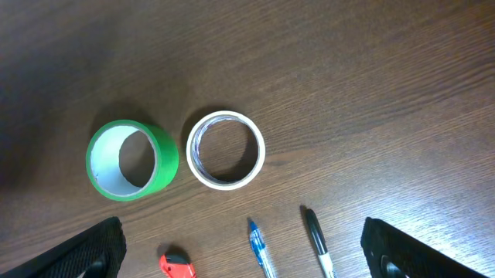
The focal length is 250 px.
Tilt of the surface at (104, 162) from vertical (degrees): 1
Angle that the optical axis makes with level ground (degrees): 83
